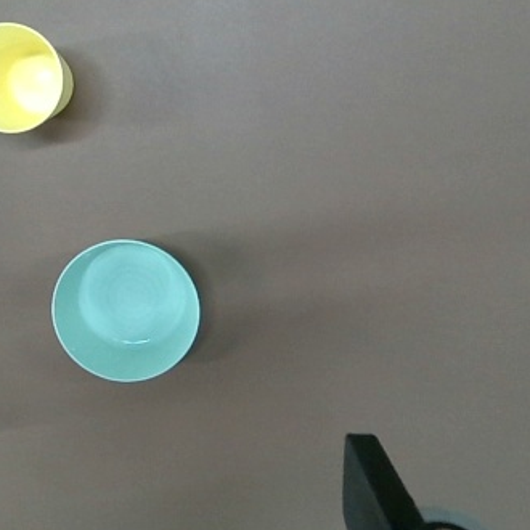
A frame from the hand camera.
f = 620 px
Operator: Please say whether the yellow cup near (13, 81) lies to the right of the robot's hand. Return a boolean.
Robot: False
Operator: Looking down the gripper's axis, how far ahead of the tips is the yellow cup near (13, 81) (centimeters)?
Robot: About 36.0 centimeters
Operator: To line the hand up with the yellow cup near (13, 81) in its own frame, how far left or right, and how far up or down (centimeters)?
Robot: 14.6 centimeters left, 13.5 centimeters up
